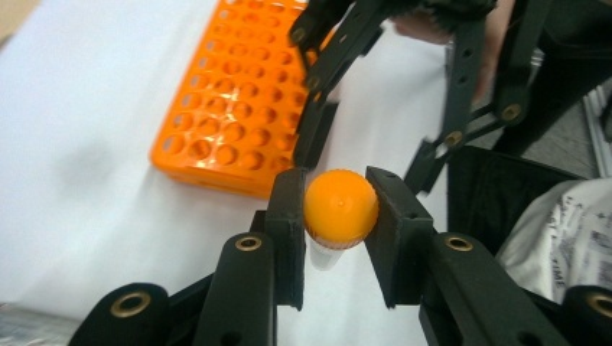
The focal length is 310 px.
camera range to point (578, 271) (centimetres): 30.9
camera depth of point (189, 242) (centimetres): 27.3
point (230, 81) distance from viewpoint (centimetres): 28.6
